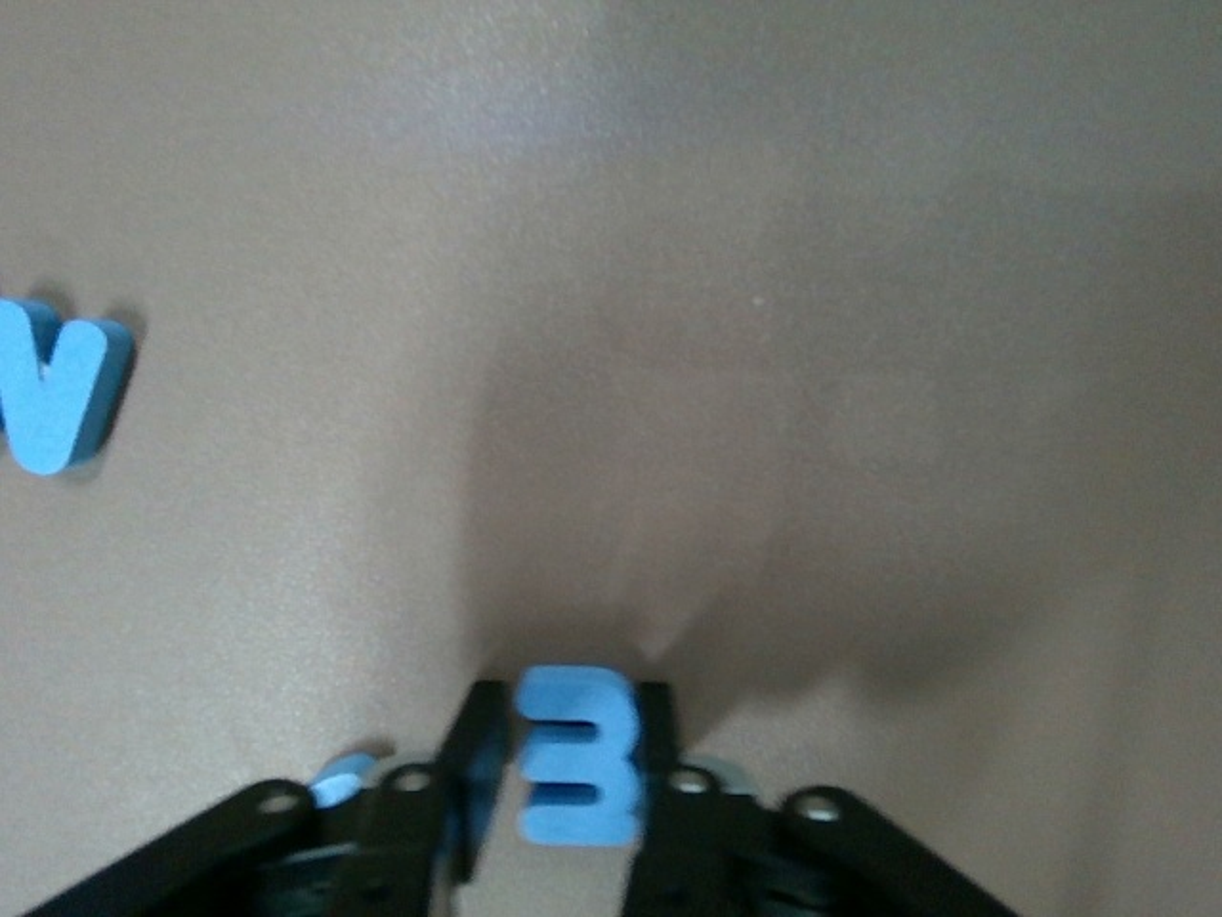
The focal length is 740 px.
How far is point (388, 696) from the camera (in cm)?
15.4
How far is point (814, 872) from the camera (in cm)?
10.2
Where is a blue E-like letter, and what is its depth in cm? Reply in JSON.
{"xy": [579, 749], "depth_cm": 14.3}
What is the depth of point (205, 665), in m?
0.15
